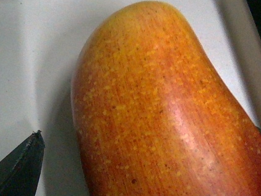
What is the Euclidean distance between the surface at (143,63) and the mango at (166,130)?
About 20 millimetres.

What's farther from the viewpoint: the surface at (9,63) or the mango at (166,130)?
Probably the surface at (9,63).

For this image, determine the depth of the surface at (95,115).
Looks like 72 millimetres.

